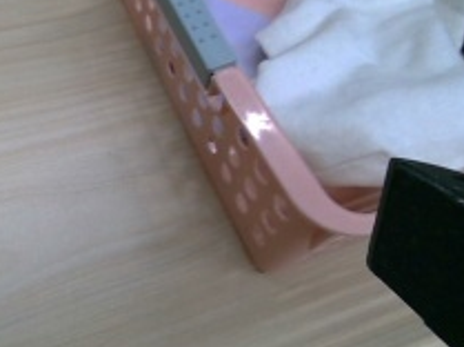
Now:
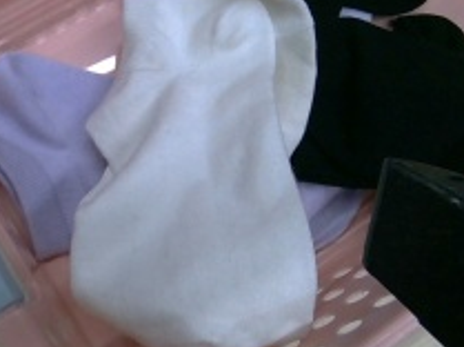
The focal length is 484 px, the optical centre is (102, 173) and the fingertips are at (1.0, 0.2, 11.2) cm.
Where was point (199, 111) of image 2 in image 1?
[363, 29]
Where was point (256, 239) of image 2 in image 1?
[432, 85]
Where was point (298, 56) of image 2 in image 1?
[453, 8]
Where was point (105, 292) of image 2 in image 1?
[285, 112]
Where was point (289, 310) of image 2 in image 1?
[461, 145]
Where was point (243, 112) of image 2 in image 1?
[408, 25]
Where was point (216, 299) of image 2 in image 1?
[397, 118]
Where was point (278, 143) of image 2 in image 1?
[447, 37]
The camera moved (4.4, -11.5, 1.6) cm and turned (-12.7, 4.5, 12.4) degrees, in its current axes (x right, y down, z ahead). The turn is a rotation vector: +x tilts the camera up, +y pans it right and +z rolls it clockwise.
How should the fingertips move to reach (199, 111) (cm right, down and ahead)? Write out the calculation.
In image 1: (363, 29)
Lens distortion: small
With the camera's turn undone = (363, 29) rotated by (12.7, -4.5, -12.4) degrees = (290, -144)
Disparity in y = -144 − 111 = -255 px
Pixels from centre = -144 − 173 = -317 px
Depth = (focal length × move down − pixels from centre × move ahead) / disparity = (484 × (-11.5) − (-317) × 1.6) / (-255) = (-5566 − (-507.2)) / (-255) = -5058.8 / (-255) = 19.8 cm
Right of the camera = (x − centre x) × depth / focal length = (199 − 102) × 19.8 / 484 = 4.0 cm
Down from the camera = (y − centre y) × depth / focal length = (111 − 173) × 19.8 / 484 = -2.5 cm
Offset = (right, down, depth) − fingertips = (4.0, -2.5, 19.8) − (1.0, 0.2, 11.2) = (3.0, -2.7, 8.6) cm
Between the fingers? no
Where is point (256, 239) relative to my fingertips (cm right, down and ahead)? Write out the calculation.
In image 1: (432, 85)
Lens distortion: small
With the camera's turn undone = (432, 85) rotated by (12.7, -4.5, -12.4) degrees = (365, -94)
Disparity in y = -94 − 239 = -333 px
Pixels from centre = -94 − 173 = -267 px
Depth = (focal length × move down − pixels from centre × move ahead) / disparity = (484 × (-11.5) − (-267) × 1.6) / (-333) = (-5566 − (-427.2)) / (-333) = -5138.8 / (-333) = 15.4 cm
Right of the camera = (x − centre x) × depth / focal length = (256 − 102) × 15.4 / 484 = 4.9 cm
Down from the camera = (y − centre y) × depth / focal length = (239 − 173) × 15.4 / 484 = 2.1 cm
Offset = (right, down, depth) − fingertips = (4.9, 2.1, 15.4) − (1.0, 0.2, 11.2) = (3.9, 1.9, 4.2) cm
Between the fingers? no
